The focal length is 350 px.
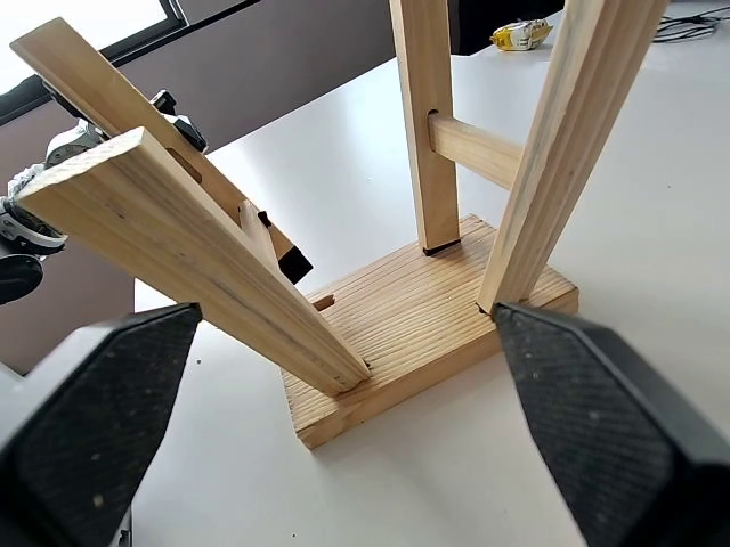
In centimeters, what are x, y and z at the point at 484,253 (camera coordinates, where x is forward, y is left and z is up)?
(30.8, -11.2, 3.5)

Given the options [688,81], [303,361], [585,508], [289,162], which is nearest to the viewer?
[585,508]

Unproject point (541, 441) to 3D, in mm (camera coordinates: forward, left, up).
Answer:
(77, -41, -33)

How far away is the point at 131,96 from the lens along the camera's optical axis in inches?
8.98

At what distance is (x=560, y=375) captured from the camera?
69 mm

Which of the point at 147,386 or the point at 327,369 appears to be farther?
the point at 327,369

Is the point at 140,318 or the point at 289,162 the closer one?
the point at 140,318

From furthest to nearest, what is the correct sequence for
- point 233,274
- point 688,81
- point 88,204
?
point 688,81 > point 233,274 > point 88,204

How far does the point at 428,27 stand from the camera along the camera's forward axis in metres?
0.214

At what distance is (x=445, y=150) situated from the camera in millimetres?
249

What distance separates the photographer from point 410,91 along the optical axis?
23.8 cm

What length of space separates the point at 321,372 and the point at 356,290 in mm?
117

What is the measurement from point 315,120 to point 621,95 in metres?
0.710

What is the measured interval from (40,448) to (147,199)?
0.088m

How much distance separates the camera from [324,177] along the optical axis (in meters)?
0.553

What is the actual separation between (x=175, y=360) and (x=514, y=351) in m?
0.085

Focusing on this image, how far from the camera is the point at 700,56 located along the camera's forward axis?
459 mm

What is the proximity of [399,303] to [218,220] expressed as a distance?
0.629 ft

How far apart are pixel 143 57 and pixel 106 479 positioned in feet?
4.650

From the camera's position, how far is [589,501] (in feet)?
0.200

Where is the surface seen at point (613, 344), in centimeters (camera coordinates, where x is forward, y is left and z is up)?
(6.1, -4.5, -0.9)

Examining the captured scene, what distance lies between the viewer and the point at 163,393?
0.262ft

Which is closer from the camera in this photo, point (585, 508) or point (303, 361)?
point (585, 508)
